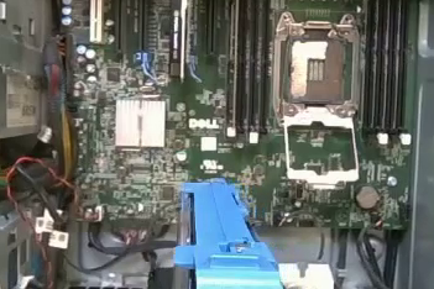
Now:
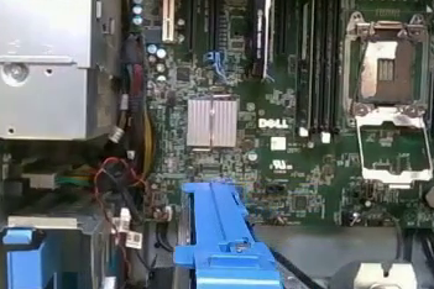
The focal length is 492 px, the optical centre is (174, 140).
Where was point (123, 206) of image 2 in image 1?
[45, 206]
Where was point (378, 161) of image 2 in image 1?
[310, 161]
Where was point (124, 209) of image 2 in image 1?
[45, 209]
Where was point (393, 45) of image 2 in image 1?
[323, 45]
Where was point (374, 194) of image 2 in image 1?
[304, 194]
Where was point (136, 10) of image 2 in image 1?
[65, 11]
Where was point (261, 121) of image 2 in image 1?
[191, 121]
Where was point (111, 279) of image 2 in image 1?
[28, 278]
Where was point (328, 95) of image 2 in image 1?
[258, 95]
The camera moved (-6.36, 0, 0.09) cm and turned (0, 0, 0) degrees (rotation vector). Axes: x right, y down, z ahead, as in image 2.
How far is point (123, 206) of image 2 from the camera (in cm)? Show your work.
Same point in image 1: (45, 206)
Lens distortion: small
Corrected for the turn = (45, 206) rotated by (0, 0, 0) degrees = (45, 206)
Disparity in x = 45 - 123 = -78 px
Pixels from centre = 45 - 174 = -129 px
Depth = (focal length * move right - pixels from centre * move ahead) / disparity = (492 * (-6.36) - (-129) * 0.09) / (-78) = (-3129.12 - (-11.61)) / (-78) = -3117.51 / (-78) = 40.0 cm
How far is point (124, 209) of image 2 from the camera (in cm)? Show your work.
Same point in image 1: (45, 209)
Lens distortion: small
Corrected for the turn = (45, 209) rotated by (0, 0, 0) degrees = (45, 209)
Disparity in x = 45 - 124 = -79 px
Pixels from centre = 45 - 174 = -129 px
Depth = (focal length * move right - pixels from centre * move ahead) / disparity = (492 * (-6.36) - (-129) * 0.09) / (-79) = (-3129.12 - (-11.61)) / (-79) = -3117.51 / (-79) = 39.5 cm
